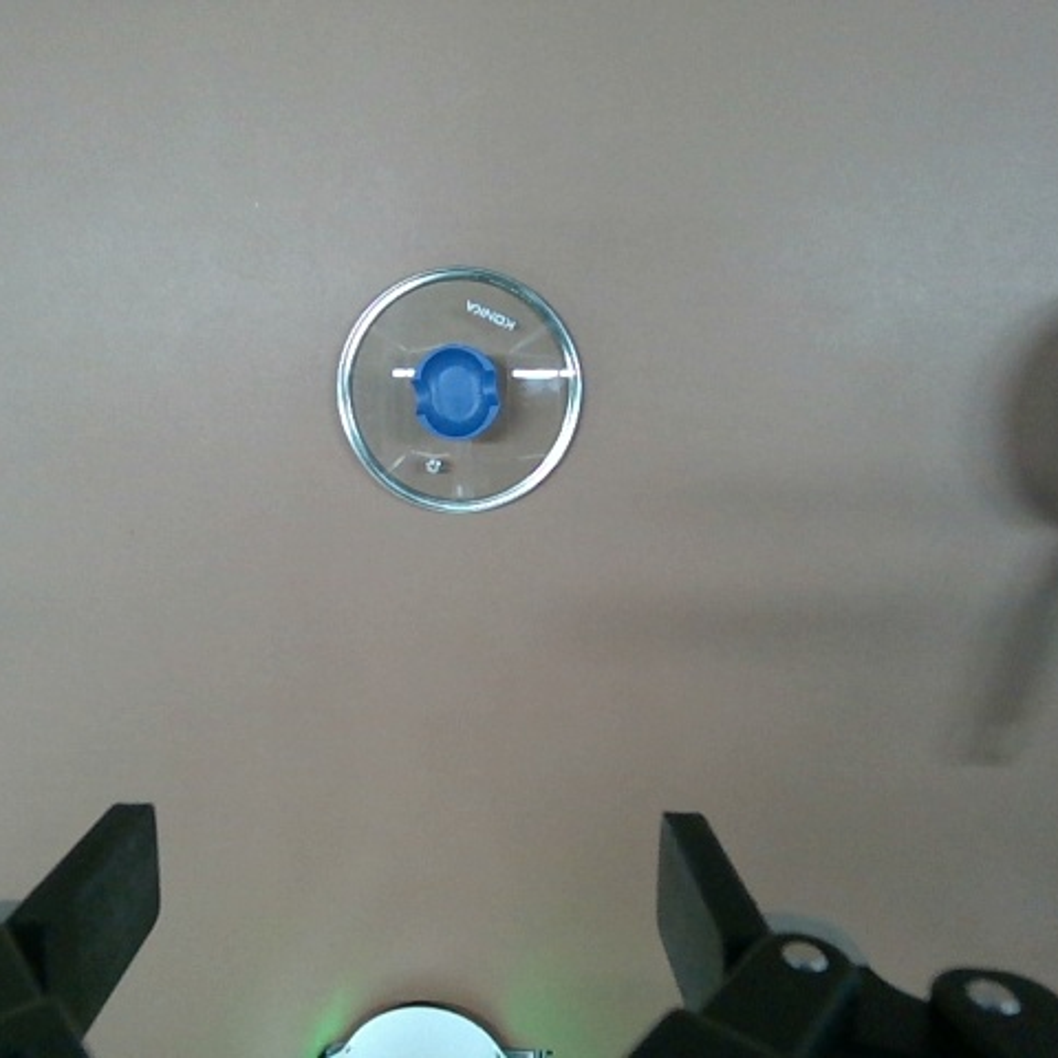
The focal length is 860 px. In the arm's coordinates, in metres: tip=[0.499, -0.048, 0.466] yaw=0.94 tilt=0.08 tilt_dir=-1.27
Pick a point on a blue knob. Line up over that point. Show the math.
Blue knob: at (459, 380)
Where the gripper would land: (481, 523)
Error right in the picture ≈ -0.010 m
Error up in the picture ≈ 0.103 m
Picture right, in the arm's axes = (cos(yaw), sin(yaw)) = (cos(0.94), sin(0.94)) = (0.590, 0.808)
Picture up, in the arm's axes = (-sin(yaw), cos(yaw)) = (-0.808, 0.590)
Move = error right × picture right + error up × picture up = -0.010 × (0.590, 0.808) + 0.103 × (-0.808, 0.590) = (-0.089, 0.053) m
Target = tip + move = (0.499, -0.048) + (-0.089, 0.053) = (0.410, 0.005) m
Distance to move = √((-0.089)² + 0.053²) = 0.104 m
Lined up before the move (within 0.02 m)? 0.104 ≥ 0.02, so no
